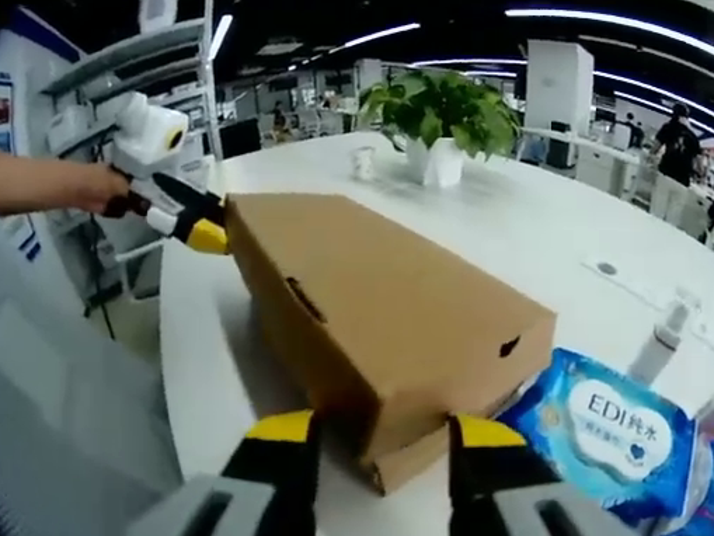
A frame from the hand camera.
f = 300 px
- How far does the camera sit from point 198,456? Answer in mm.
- About 184 mm.
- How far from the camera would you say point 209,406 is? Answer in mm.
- About 229 mm.
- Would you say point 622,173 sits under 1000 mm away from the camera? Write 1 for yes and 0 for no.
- 0
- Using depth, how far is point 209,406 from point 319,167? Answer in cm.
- About 85.3 cm.
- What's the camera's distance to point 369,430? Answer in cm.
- About 8.7 cm.
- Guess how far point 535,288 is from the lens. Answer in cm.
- About 33.6 cm.
